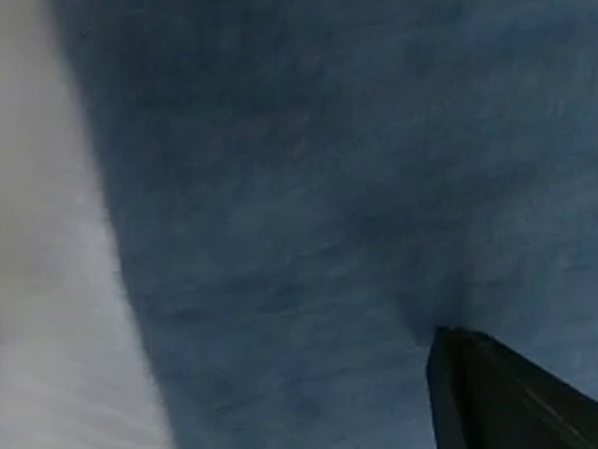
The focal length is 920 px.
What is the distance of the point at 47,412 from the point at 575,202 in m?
0.097

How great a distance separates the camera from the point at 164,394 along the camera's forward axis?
161 millimetres

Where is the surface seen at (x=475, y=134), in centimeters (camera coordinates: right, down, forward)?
(2.6, -1.3, 13.9)

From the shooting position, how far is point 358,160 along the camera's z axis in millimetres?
138

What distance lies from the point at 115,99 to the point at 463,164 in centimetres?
5.3

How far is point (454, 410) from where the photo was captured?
0.144 m

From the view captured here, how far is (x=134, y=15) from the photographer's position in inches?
4.69

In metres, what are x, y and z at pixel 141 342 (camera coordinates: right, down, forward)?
(-0.027, 0.020, 0.153)

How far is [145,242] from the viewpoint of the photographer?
139 millimetres

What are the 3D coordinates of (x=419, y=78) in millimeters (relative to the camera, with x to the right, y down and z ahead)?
(17, -21, 132)

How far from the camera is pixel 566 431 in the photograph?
0.100 meters

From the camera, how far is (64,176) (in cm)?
13.3

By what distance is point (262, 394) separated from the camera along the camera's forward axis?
16.3 centimetres

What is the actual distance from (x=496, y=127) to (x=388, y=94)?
0.018 metres

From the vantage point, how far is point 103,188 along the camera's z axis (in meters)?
0.134
